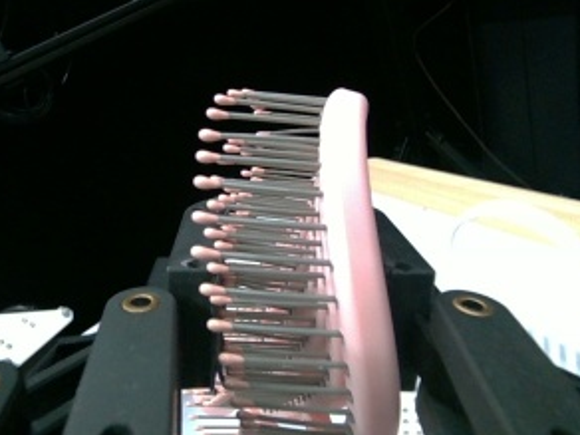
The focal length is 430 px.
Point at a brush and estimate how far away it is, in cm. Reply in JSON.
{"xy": [283, 195], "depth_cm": 8.5}
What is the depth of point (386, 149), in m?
1.420
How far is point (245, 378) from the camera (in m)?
0.076
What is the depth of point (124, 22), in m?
0.909
